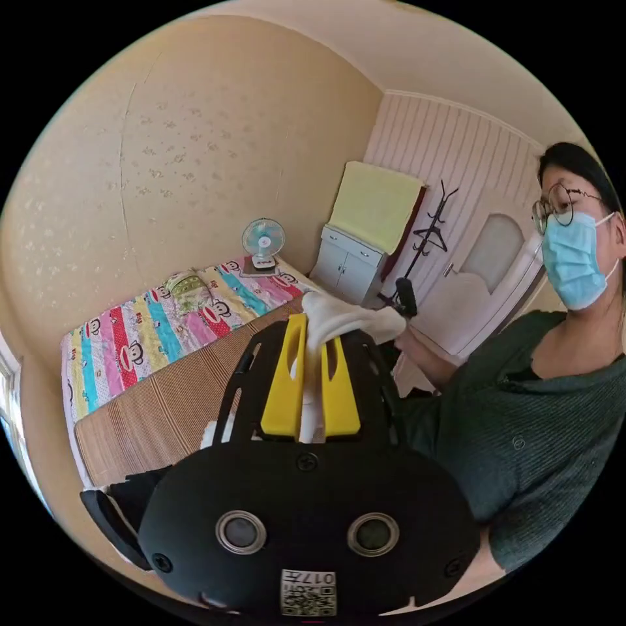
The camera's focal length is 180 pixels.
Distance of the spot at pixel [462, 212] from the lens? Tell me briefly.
Somewhere near 1.52 metres.
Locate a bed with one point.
[163, 403]
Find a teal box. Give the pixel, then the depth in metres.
There isn't a teal box in this view.
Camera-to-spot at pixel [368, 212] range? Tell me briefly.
Roughly 1.98 metres from the viewpoint.
